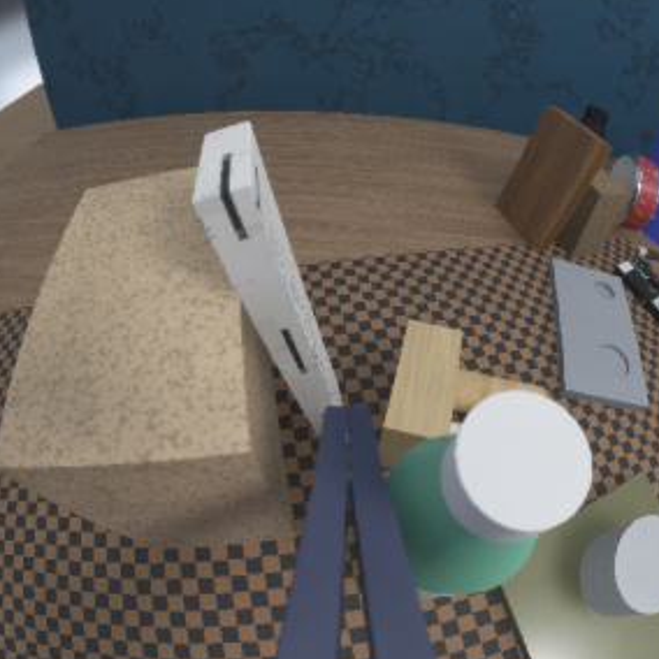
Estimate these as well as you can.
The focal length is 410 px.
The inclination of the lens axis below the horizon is 52°.
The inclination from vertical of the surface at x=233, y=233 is 0°.
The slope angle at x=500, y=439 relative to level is 0°.
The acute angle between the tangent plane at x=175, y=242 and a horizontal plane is 0°.
